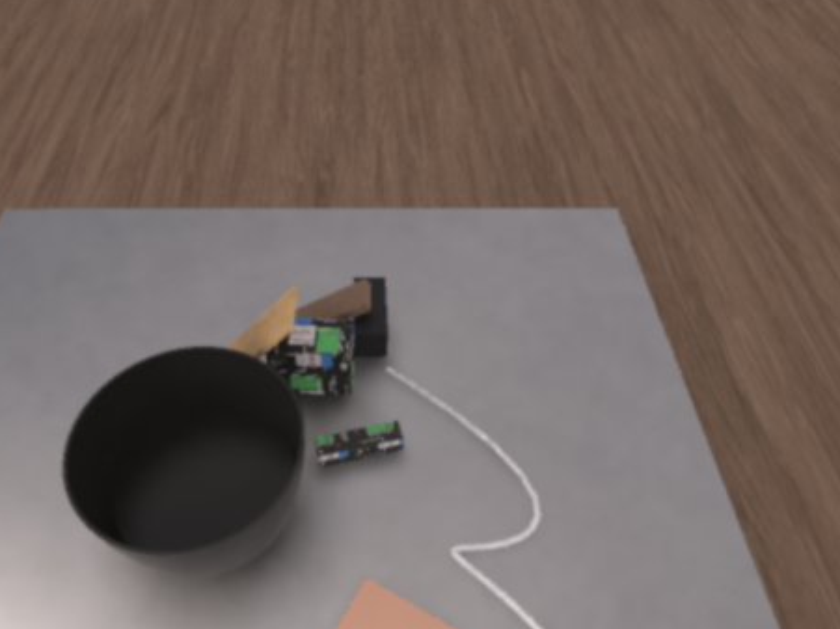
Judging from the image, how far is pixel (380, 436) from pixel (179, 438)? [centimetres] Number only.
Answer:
22
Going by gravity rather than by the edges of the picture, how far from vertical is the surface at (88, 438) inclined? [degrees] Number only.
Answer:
6
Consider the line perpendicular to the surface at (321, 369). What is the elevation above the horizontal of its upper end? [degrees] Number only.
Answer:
0
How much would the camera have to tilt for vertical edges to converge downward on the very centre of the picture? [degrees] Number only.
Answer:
41
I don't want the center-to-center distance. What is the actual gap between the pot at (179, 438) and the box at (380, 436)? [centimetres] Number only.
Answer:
2
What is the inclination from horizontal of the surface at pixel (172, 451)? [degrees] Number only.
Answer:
0
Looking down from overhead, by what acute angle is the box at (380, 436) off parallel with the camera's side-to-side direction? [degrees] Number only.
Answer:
16
